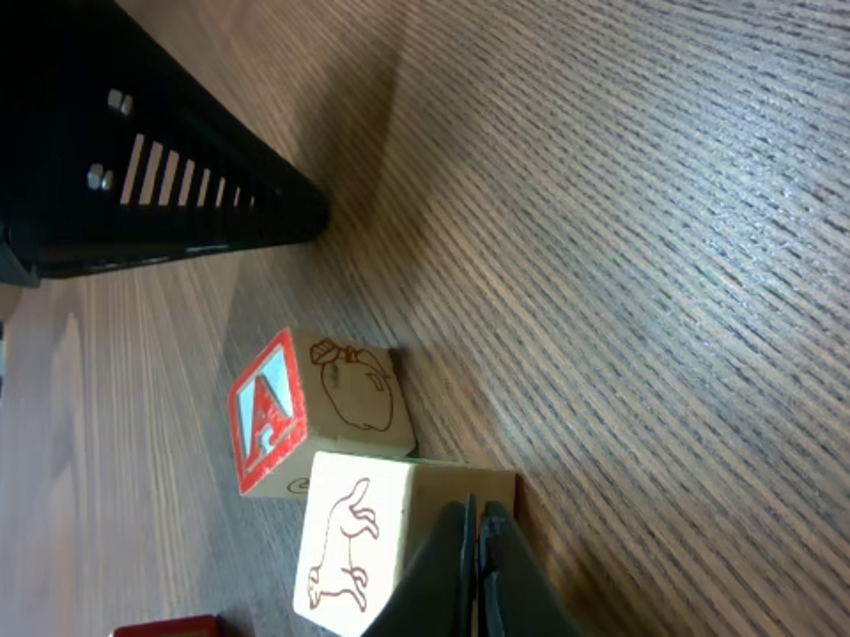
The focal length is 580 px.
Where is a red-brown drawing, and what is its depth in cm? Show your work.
Position in the image: (337, 577)
Endpoints: (336, 596), (356, 482)
Apparent size = √((356 - 336)² + (596 - 482)²) = 116 px
Real size ≈ 1.9 cm
Depth = focal length · real size / apparent size = 580 · 1.9 / 116 = 9.5 cm
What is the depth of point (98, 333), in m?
0.34
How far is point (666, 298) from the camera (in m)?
0.10
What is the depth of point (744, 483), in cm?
8.7
